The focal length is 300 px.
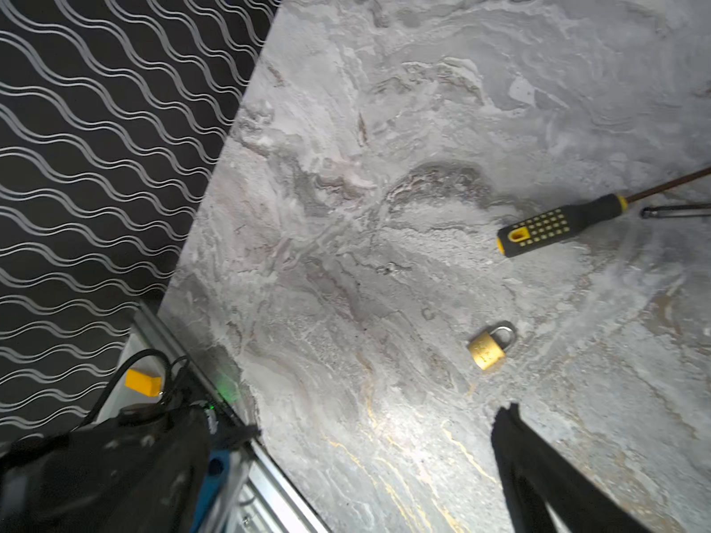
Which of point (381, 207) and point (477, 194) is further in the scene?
point (381, 207)

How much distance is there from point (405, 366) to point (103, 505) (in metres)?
0.28

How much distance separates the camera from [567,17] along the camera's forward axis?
0.953ft

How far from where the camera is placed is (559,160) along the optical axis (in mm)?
276

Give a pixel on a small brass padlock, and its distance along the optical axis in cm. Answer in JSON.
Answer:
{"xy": [489, 346], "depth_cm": 27.4}

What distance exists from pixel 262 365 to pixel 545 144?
41.5 cm

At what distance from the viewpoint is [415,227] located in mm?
337

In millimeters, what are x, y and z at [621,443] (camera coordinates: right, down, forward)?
(200, 124, 230)

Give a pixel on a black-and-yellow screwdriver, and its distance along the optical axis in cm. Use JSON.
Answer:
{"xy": [559, 224], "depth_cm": 24.8}

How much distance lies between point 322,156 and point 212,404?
14.88 inches

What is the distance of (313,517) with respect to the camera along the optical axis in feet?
1.13

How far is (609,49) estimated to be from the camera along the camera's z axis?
10.58 inches

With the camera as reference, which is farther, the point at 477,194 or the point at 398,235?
the point at 398,235

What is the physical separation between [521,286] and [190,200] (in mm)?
611

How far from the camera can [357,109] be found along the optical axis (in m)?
0.41

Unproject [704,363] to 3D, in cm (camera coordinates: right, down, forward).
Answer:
(24.5, 6.4, 21.5)

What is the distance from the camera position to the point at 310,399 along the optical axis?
1.217 ft

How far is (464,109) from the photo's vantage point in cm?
32.9

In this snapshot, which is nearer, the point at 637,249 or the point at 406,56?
the point at 637,249
